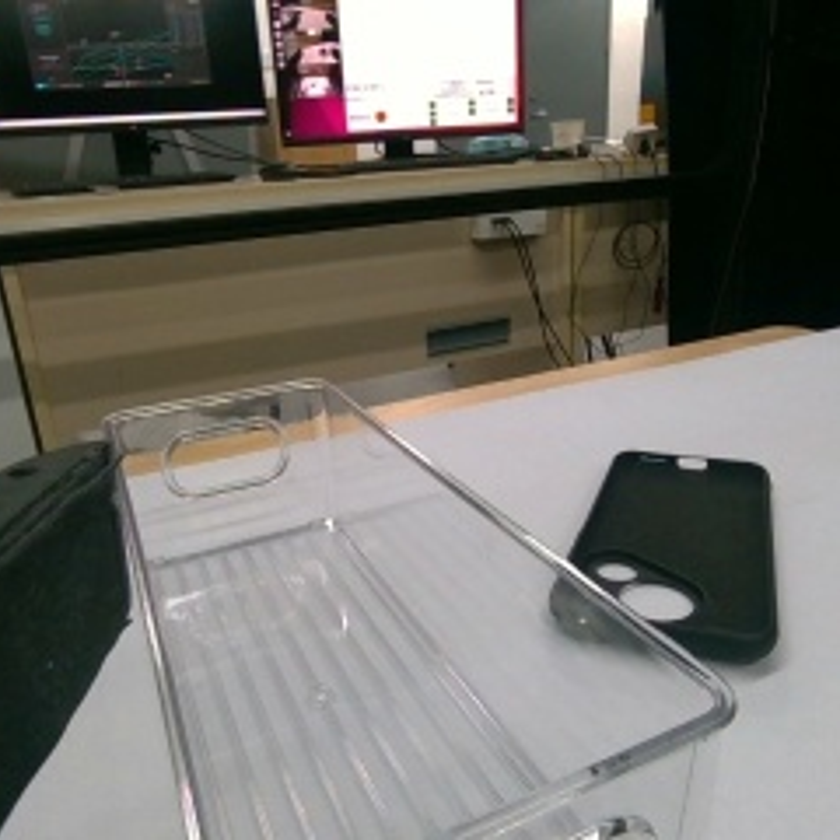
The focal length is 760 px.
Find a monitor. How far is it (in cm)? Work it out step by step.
Location: (397, 68)
Edge pixels: (278, 78), (523, 78)
Apparent size = 523 − 278 = 245 px
Actual size ≈ 58.5 cm
Depth = focal length × actual size / apparent size = 760 × 58.5 / 245 = 181.5 cm
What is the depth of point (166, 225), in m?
1.086
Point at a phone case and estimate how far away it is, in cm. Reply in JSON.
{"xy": [673, 533], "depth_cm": 34.4}
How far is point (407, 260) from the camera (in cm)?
158.8
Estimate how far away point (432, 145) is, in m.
1.919
